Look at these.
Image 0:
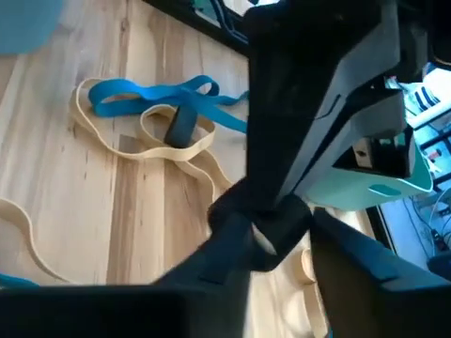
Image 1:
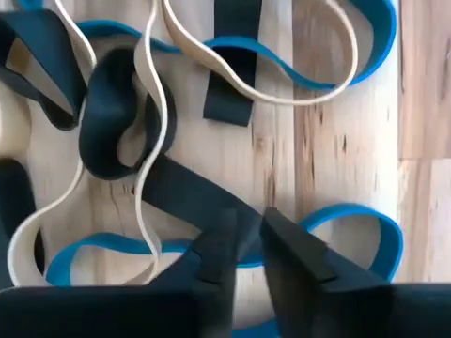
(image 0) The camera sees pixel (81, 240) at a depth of 23.1 cm.
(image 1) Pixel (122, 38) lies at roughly 13.1 cm from the camera.
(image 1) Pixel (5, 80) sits 12.4 cm from the camera.
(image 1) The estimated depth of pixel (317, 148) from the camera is 13.2 cm.
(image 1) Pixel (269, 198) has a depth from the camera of 13.5 cm.
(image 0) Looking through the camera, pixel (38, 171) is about 23.8 cm away.
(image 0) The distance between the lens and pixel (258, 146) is 10.8 cm.
